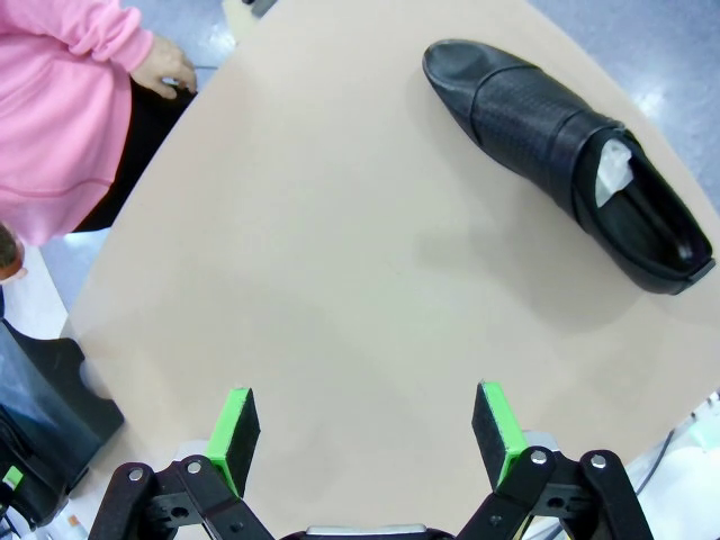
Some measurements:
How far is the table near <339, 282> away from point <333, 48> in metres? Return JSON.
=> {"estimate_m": 0.23}
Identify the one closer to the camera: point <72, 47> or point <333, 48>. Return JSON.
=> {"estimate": "point <333, 48>"}
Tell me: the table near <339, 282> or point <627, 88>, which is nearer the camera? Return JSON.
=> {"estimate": "table near <339, 282>"}
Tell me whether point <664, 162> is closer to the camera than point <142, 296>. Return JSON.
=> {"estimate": true}
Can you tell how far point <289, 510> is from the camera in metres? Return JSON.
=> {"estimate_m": 0.44}
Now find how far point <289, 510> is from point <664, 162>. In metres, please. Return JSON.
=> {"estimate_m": 0.55}
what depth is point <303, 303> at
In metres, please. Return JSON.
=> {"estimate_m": 0.40}
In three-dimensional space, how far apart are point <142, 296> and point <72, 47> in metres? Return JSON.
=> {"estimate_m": 0.40}
